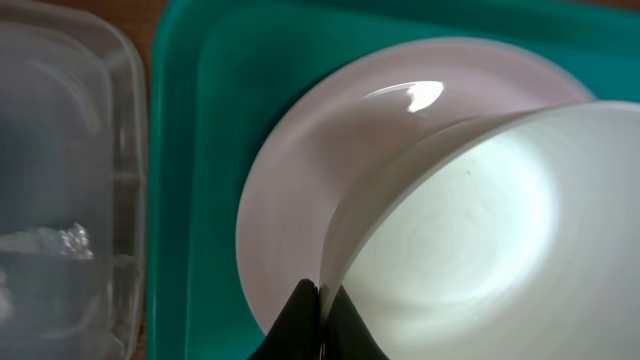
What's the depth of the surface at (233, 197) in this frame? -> It's roughly 16.7 cm from the lens.
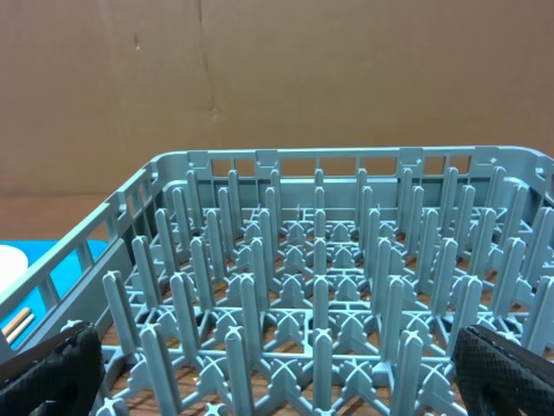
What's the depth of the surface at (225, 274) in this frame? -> It's roughly 40.6 cm from the lens.
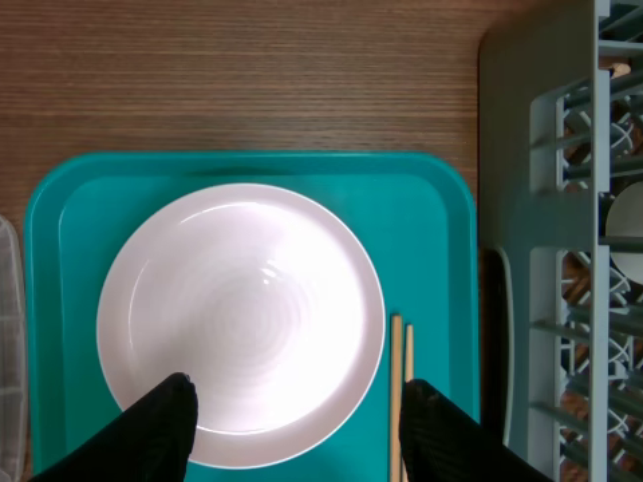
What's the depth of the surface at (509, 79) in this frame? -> It's roughly 30.2 cm from the lens.
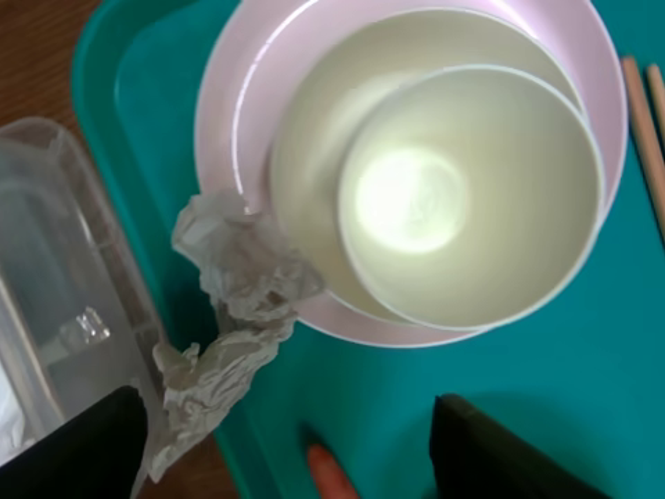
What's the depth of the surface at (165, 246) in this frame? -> It's roughly 22.0 cm from the lens.
